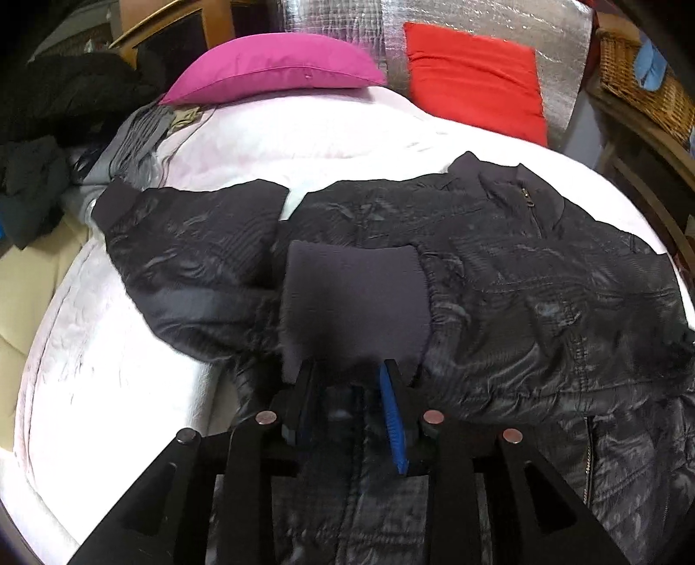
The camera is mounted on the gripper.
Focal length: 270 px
depth at the point at <191, 426> (cm): 14
depth at the point at <173, 184> (cm): 38
depth at the point at <293, 485> (cm): 11
depth at the point at <249, 443> (cm): 6
